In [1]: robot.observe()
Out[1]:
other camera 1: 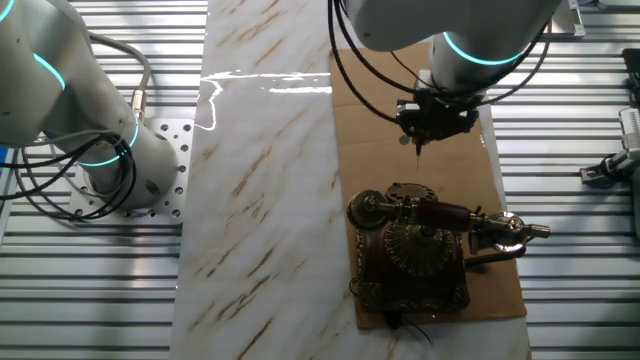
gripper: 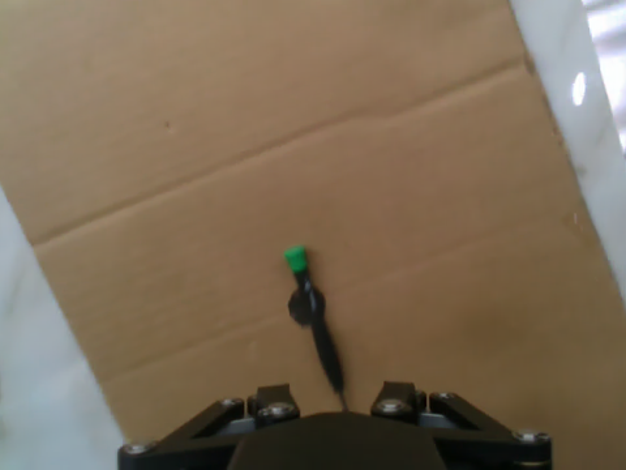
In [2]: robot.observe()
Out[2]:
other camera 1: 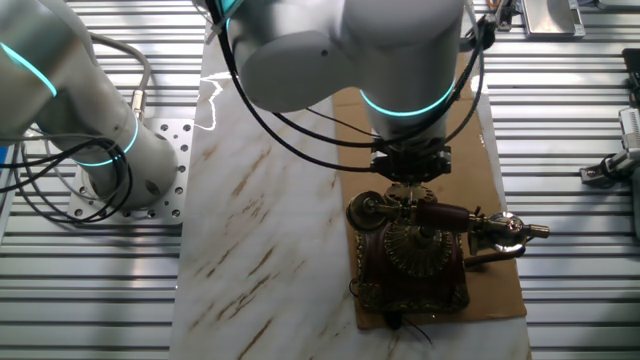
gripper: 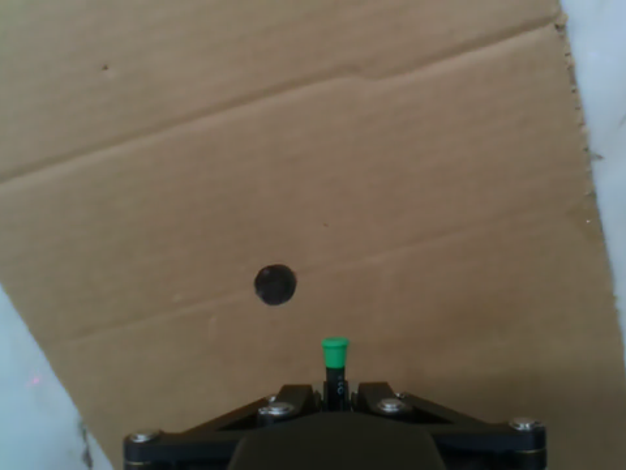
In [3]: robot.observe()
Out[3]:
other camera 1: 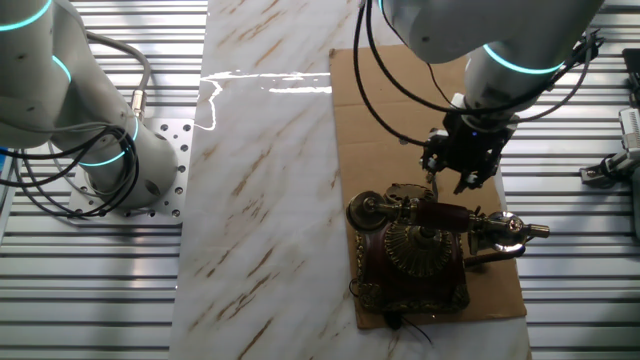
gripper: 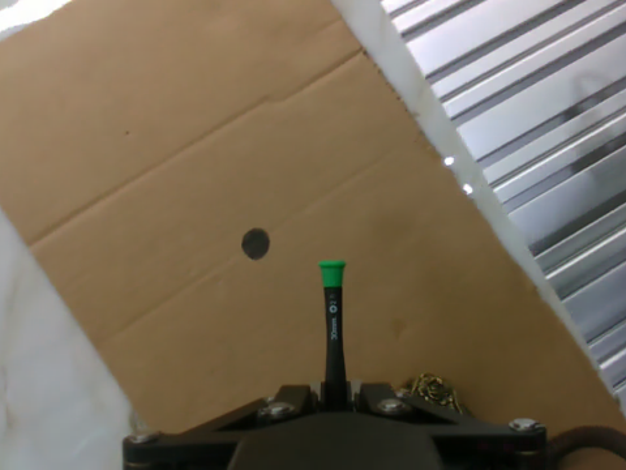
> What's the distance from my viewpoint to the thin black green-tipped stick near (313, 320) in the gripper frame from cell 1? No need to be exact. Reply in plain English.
Its depth is about 325 millimeters.
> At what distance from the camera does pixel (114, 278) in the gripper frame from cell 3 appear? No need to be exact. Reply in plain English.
That's 436 millimeters.
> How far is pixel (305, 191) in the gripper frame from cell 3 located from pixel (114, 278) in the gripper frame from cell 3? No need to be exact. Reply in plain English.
Somewhere around 153 millimeters.
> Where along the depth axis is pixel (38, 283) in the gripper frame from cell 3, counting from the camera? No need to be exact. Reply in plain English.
Roughly 437 millimeters.
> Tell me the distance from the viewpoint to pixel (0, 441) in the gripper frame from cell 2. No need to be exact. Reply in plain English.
Looks like 357 millimeters.
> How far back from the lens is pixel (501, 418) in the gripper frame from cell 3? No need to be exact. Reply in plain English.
Somewhere near 434 millimeters.
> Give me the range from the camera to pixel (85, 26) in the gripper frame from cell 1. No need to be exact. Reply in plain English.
Looks like 318 millimeters.
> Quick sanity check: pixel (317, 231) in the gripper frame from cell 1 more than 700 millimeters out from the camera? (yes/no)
no
